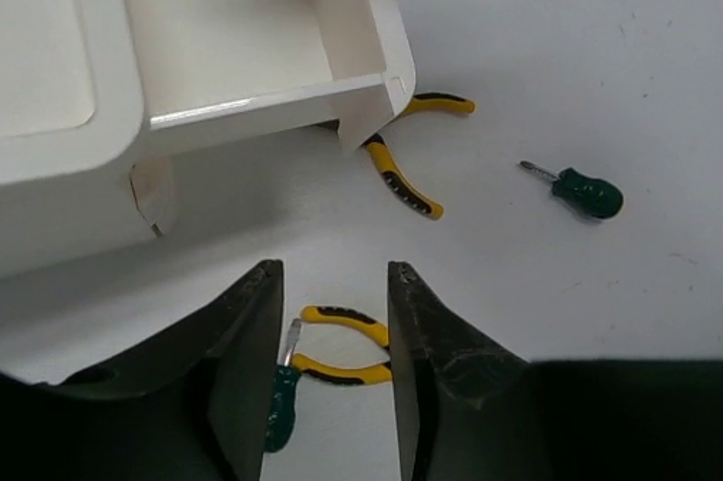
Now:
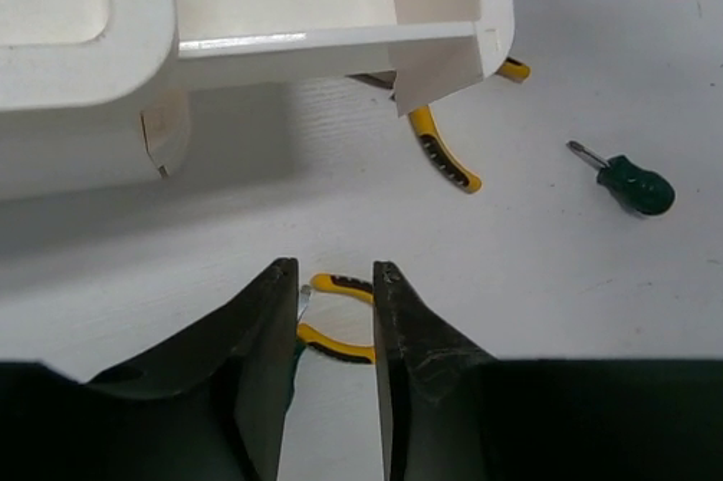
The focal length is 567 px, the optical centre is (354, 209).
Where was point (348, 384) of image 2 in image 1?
[346, 406]
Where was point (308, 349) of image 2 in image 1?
[304, 377]
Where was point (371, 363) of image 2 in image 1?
[364, 384]
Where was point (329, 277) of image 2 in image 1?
[316, 309]
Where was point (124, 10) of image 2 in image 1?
[106, 100]
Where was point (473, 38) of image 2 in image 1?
[382, 85]
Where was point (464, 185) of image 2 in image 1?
[428, 213]
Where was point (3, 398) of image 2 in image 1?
on the gripper
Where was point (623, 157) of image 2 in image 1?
[570, 169]
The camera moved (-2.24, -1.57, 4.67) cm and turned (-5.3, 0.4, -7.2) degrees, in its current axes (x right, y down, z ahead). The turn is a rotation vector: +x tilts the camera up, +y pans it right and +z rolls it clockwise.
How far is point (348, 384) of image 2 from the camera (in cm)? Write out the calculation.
Same point in image 1: (346, 406)
Lens distortion: small
With the camera's turn undone = (346, 406) rotated by (5.3, -0.4, 7.2) degrees = (322, 346)
Parallax in y = 346 - 384 = -38 px
Pixels from centre = 346 - 209 = 137 px
Depth = (focal length * move down - pixels from centre * move ahead) / parallax = (567 * (-1.57) - 137 * 4.67) / (-38) = (-890.19 - 639.79) / (-38) = -1529.98 / (-38) = 40.3 cm
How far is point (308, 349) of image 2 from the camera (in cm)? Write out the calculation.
Same point in image 1: (304, 377)
Lens distortion: small
With the camera's turn undone = (304, 377) rotated by (5.3, -0.4, 7.2) degrees = (284, 314)
Parallax in y = 314 - 349 = -35 px
Pixels from centre = 314 - 209 = 105 px
Depth = (focal length * move down - pixels from centre * move ahead) / parallax = (567 * (-1.57) - 105 * 4.67) / (-35) = (-890.19 - 490.35) / (-35) = -1380.54 / (-35) = 39.4 cm
